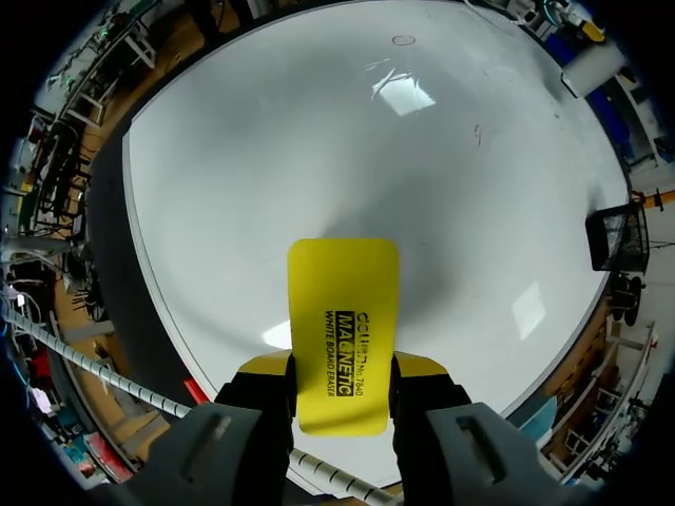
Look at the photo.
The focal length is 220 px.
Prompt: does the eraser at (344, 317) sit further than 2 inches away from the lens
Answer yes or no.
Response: Yes

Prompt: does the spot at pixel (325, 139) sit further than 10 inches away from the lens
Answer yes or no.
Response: No

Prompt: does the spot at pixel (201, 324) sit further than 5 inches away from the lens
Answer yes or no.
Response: Yes

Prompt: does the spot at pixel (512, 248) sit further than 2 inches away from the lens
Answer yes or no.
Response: Yes

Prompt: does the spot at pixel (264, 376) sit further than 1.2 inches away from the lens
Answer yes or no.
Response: Yes

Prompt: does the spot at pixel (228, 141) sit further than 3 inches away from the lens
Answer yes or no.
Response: Yes

